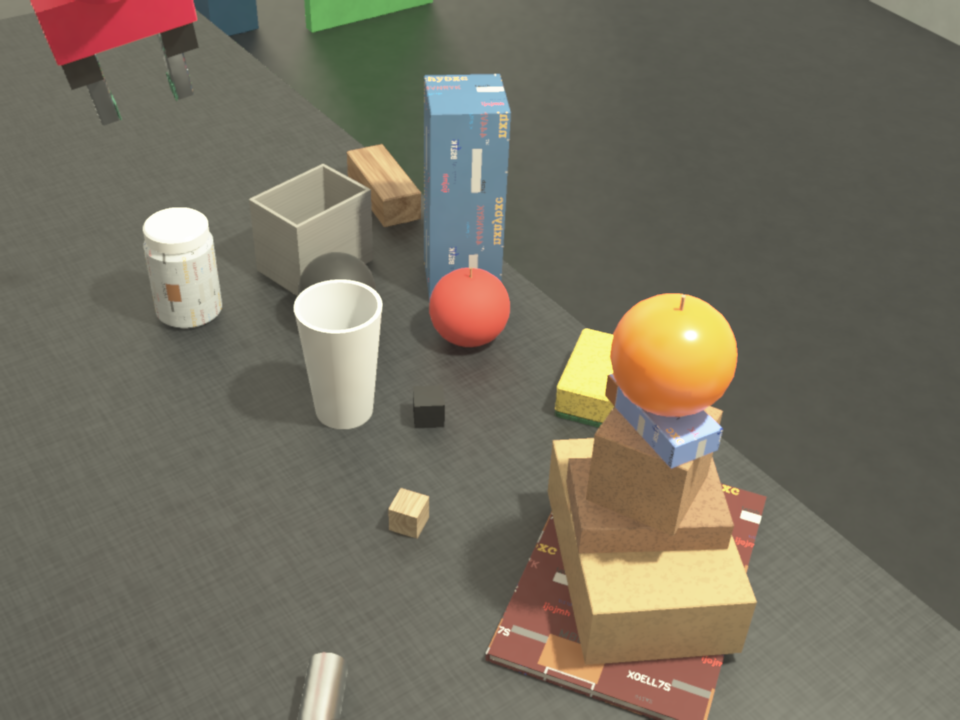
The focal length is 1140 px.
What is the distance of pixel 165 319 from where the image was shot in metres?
1.04

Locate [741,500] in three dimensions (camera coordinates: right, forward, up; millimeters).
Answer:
(206, 894, -110)

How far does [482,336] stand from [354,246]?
0.18 metres

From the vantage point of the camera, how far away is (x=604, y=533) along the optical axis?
76.1cm

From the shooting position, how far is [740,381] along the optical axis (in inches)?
95.56

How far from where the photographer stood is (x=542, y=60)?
11.765 ft

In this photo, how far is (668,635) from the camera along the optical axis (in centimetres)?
76.0

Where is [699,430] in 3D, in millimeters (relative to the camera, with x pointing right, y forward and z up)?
(138, 713, -44)

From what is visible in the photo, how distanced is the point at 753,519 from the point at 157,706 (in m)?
0.46

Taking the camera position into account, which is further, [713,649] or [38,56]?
[38,56]

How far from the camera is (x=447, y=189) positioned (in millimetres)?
1013

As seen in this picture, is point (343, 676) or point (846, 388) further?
point (846, 388)

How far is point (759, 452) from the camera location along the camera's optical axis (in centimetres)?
226.3

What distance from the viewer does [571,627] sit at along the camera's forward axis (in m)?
0.80

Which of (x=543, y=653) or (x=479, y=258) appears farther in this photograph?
(x=479, y=258)

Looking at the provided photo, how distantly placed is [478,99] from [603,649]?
483 millimetres

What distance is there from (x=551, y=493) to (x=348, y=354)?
0.630 ft
